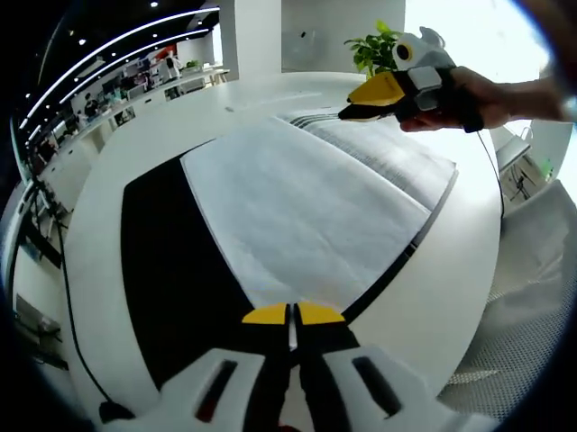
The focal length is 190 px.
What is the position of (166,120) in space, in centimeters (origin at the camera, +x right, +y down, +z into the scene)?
(-37.1, -28.4, 42.1)

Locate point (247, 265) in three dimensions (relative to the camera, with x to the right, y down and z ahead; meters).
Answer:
(-0.034, 0.038, 0.141)

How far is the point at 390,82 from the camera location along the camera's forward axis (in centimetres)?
11.3

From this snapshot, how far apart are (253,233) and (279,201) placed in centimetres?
4.3

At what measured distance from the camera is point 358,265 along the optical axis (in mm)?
137

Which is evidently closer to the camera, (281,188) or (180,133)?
(281,188)

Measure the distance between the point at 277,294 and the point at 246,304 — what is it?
23mm

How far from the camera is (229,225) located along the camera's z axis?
16.6 cm

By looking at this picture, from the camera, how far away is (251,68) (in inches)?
81.82

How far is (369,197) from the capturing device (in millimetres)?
182

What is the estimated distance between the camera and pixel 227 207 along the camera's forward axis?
0.180 metres

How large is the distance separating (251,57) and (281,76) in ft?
6.543

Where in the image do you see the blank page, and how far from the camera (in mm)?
(297, 207), 177 mm

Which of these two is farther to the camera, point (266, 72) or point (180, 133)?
point (266, 72)

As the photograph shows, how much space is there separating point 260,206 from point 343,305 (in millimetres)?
115

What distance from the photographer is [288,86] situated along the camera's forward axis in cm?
57.3

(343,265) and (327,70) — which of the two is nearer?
(343,265)

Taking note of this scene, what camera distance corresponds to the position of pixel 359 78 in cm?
89.3
